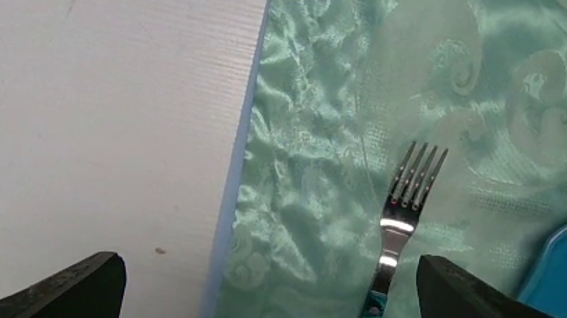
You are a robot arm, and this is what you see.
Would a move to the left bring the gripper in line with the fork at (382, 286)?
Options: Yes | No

No

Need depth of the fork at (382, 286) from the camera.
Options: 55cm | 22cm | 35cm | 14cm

35cm

